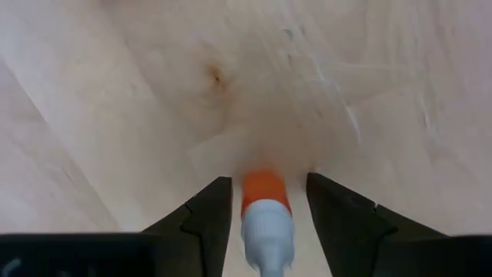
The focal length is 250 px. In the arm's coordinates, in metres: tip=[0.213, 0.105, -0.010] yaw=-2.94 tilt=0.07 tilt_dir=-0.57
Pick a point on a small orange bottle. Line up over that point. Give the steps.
Small orange bottle: at (264, 201)
Where the gripper would land: (273, 181)
Error right in the image ≈ -0.004 m
Error up in the image ≈ 0.004 m
Image right, in the arm's axes = (cos(yaw), sin(yaw)) = (cos(-2.94), sin(-2.94)) = (-0.980, -0.200)
Image up, in the arm's axes = (-sin(yaw), cos(yaw)) = (0.200, -0.980)
Move = error right · image right + error up · image up = -0.004 · (-0.980, -0.200) + 0.004 · (0.200, -0.980) = (0.005, -0.003) m
Target = tip + move = (0.213, 0.105) + (0.005, -0.003) = (0.218, 0.102) m
Length of the move = √(0.005² + (-0.003)²) = 0.006 m
Lined up before the move (within 0.02 m)? 0.006 < 0.02, so yes
